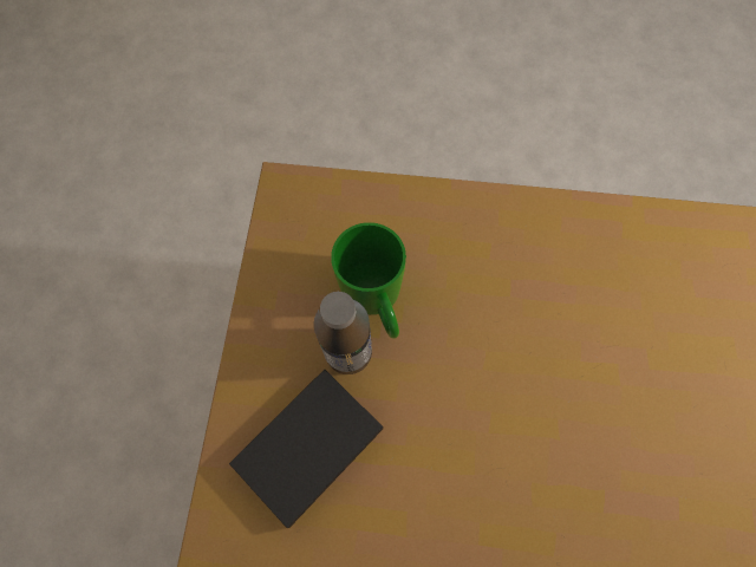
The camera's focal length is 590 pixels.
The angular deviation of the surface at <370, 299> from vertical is 2°.
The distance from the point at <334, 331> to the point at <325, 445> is 141 millimeters.
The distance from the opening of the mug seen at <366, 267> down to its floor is 85 millimeters.
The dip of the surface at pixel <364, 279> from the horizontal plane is 0°.
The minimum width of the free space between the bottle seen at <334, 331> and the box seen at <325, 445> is 7 millimeters.
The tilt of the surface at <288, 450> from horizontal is 0°.
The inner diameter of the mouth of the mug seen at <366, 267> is 68 millimeters.
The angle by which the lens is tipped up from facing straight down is 21°.
